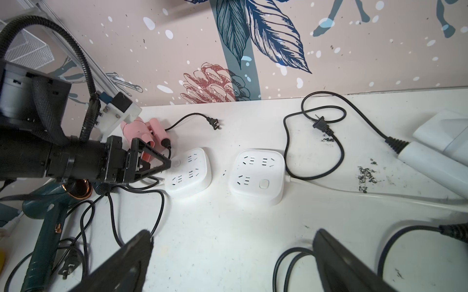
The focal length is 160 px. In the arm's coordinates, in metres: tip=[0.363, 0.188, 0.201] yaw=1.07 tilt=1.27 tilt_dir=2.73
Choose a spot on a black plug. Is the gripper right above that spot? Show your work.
Black plug: at (320, 125)
Spot straight below the gripper: (270, 287)
Offset right in the picture ≈ 0.146 m
Offset up in the picture ≈ 0.246 m
Picture right, in the arm's axes = (cos(yaw), sin(yaw)) = (cos(1.07), sin(1.07)) = (0.480, 0.877)
Picture up, in the arm's axes = (-sin(yaw), cos(yaw)) = (-0.877, 0.480)
Move = offset right · picture right + offset up · picture up = 0.146 · (0.480, 0.877) + 0.246 · (-0.877, 0.480) = (-0.146, 0.246) m
New position = tip + move = (0.363, 0.188) + (-0.146, 0.246) = (0.217, 0.434) m
Length of the move = √((-0.146)² + 0.246²) = 0.286 m
Lined up (within 0.02 m)? 0.286 ≥ 0.02, so no
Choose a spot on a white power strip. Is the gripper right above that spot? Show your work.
White power strip: at (187, 179)
Spot straight below the gripper: (270, 287)
Offset right in the picture ≈ -0.141 m
Offset up in the picture ≈ 0.160 m
Picture right, in the arm's axes = (cos(yaw), sin(yaw)) = (cos(1.07), sin(1.07)) = (0.480, 0.877)
Picture up, in the arm's axes = (-sin(yaw), cos(yaw)) = (-0.877, 0.480)
Move = offset right · picture right + offset up · picture up = -0.141 · (0.480, 0.877) + 0.160 · (-0.877, 0.480) = (-0.208, -0.047) m
New position = tip + move = (0.363, 0.188) + (-0.208, -0.047) = (0.155, 0.141) m
Length of the move = √((-0.208)² + (-0.047)²) = 0.213 m
Lined up (within 0.02 m)? 0.213 ≥ 0.02, so no
